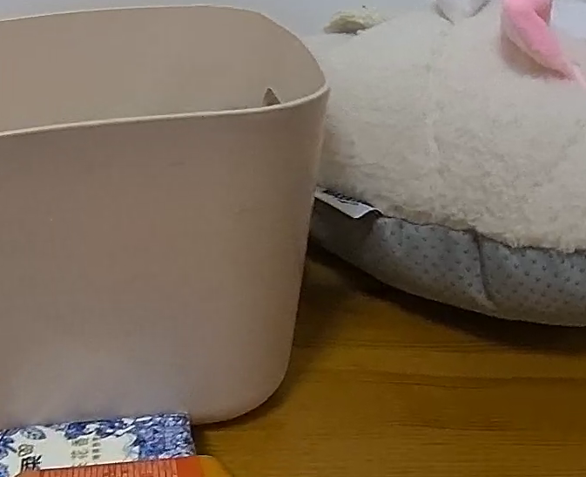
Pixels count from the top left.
Need the closer of the surface at (186, 319) and the surface at (483, 444) to the camera.
A. the surface at (186, 319) B. the surface at (483, 444)
Answer: A
is the surface at (132, 10) more distant from the lens than the surface at (438, 255)
A. Yes B. No
Answer: A
How far is the surface at (428, 330) from me, looking through this camera?
A. 283 mm B. 164 mm
Answer: A
Can you tell how far the surface at (392, 200) is from the camera?
A. 250 mm B. 517 mm
Answer: A
